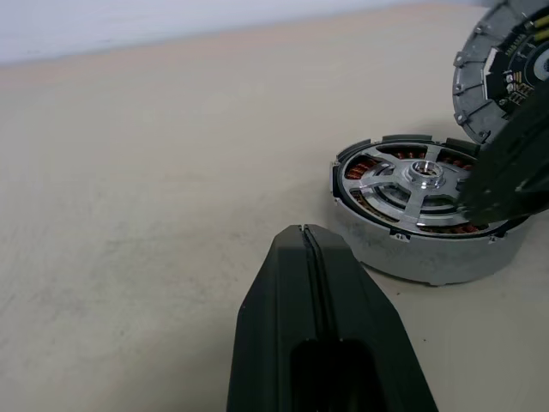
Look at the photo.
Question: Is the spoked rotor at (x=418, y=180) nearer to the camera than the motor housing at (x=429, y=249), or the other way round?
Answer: Looks like the motor housing.

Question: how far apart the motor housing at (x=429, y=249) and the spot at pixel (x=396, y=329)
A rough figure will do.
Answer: It's about 8 centimetres.

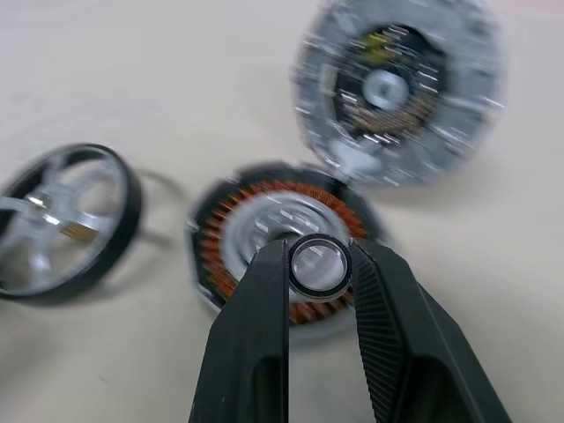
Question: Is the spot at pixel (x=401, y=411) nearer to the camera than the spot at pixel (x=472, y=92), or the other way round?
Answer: Looks like the spot at pixel (x=401, y=411).

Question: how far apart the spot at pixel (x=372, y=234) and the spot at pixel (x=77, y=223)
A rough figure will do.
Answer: It's about 13 centimetres.

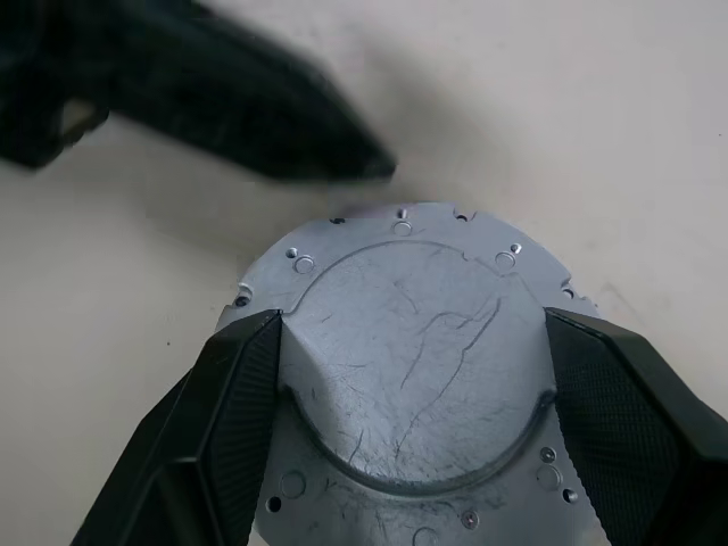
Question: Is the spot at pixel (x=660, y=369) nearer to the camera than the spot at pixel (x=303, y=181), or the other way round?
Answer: Looks like the spot at pixel (x=660, y=369).

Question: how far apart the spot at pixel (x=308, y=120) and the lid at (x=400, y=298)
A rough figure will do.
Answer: It's about 5 centimetres.

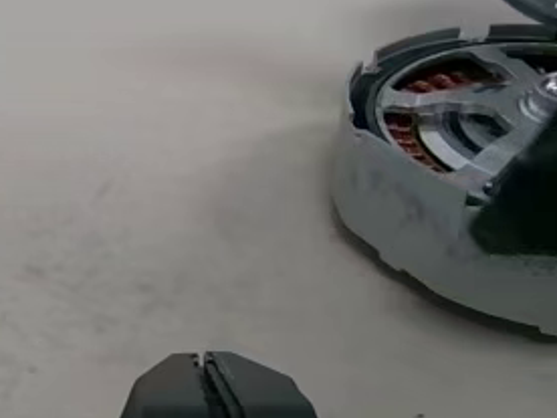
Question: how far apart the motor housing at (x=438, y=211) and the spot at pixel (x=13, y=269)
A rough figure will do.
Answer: It's about 9 centimetres.

